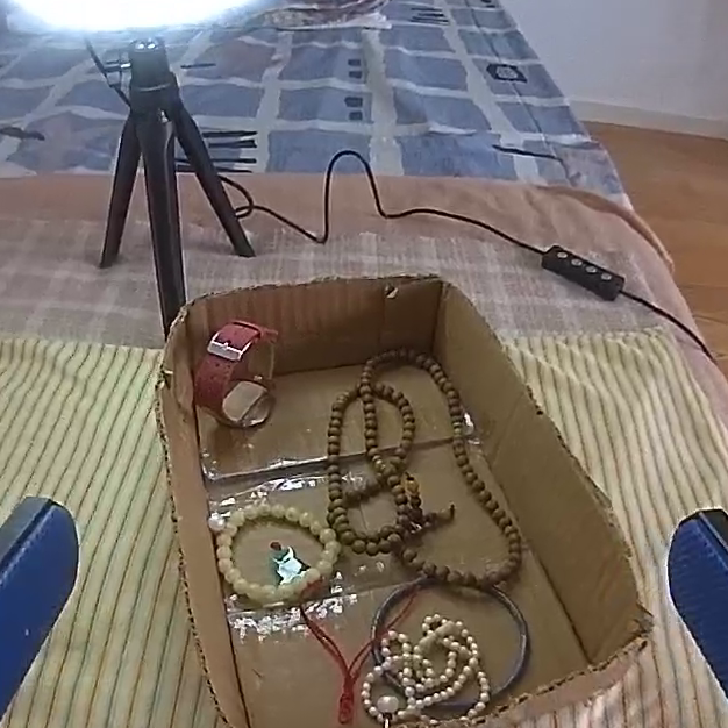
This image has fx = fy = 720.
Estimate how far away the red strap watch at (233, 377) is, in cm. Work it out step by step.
Physical size ~ 5.7 cm
Opposite edges: (232, 425), (236, 321)
Apparent size = sqrt((236 - 232)**2 + (425 - 321)**2) = 104 px
Distance = focal length * physical size / apparent size = 720 * 5.7 / 104 = 39.5 cm
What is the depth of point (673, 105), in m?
1.762
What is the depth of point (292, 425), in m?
0.406
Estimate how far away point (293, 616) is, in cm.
30.6
